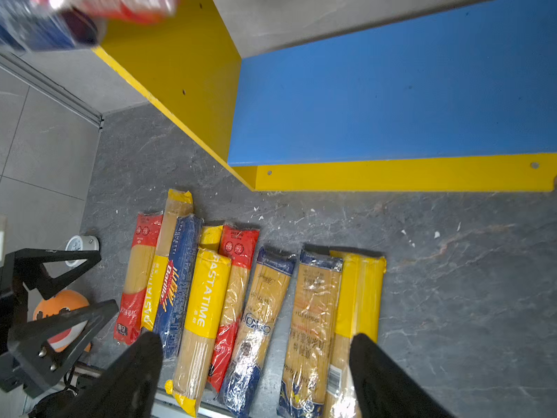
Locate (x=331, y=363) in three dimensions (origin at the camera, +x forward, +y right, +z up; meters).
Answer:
(0.391, 0.084, -0.236)

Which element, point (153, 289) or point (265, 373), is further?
point (153, 289)

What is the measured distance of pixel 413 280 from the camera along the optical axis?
41.2cm

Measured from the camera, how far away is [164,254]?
20.29 inches

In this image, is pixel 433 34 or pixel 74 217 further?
pixel 74 217

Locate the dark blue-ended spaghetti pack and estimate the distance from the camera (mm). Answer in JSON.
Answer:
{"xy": [33, 32], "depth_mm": 112}

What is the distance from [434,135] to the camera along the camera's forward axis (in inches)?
12.51

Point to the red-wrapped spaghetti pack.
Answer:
[123, 9]

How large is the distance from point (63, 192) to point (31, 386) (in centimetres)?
73.5

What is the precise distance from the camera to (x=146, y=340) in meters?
0.08

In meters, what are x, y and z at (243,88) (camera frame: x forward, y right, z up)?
(0.418, -0.065, 0.204)

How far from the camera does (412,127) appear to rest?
0.33m

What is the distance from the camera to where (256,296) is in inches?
17.42

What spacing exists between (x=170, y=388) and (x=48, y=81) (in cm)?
87.8

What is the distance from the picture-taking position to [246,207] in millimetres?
525

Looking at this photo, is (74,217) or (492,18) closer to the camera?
(492,18)

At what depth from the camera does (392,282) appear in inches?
16.53

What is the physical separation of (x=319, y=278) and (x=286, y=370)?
0.16 m

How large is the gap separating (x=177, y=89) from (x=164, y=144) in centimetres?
42.6
